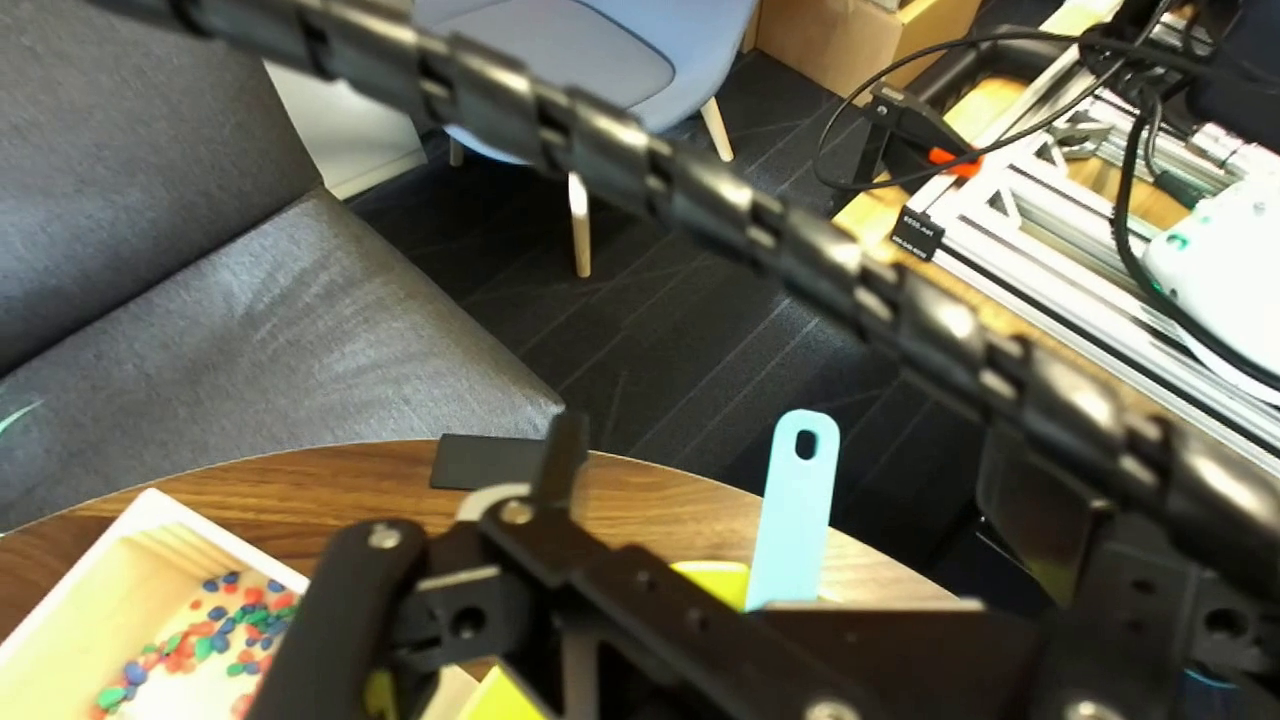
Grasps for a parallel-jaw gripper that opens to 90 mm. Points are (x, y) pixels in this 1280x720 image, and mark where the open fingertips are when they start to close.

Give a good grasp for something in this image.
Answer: [[991, 138], [1080, 149]]

